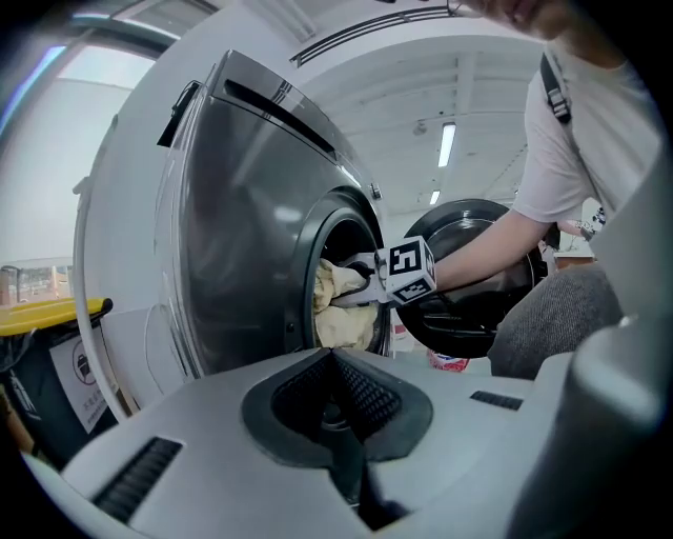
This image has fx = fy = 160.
1. I want to know how far the washing machine at pixel (243, 210) is from the camera. (Use "N/A" if it's out of view.)
11.2 centimeters
